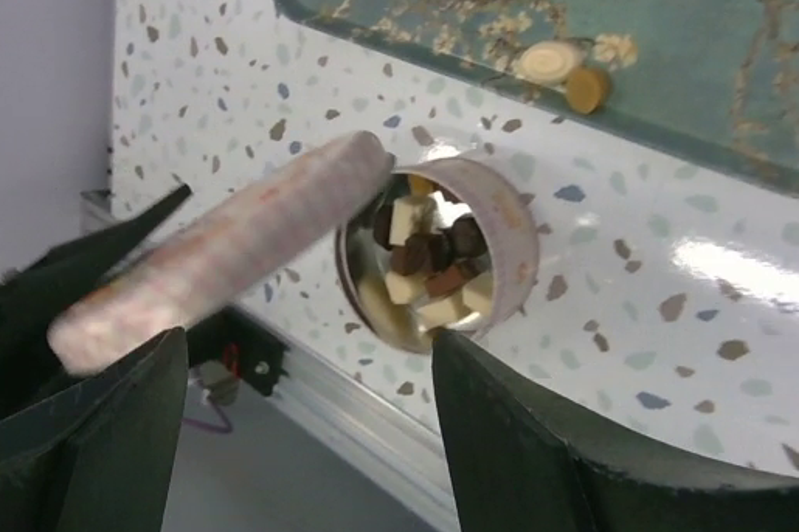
The distance separating the round tin at (512, 247) from the fingertips is 28 centimetres.
With the gripper as reference, the chocolate at (421, 259) sits to the right.
Measured along the approach axis, the fingertips are short of the chocolate at (421, 259) by 20 centimetres.
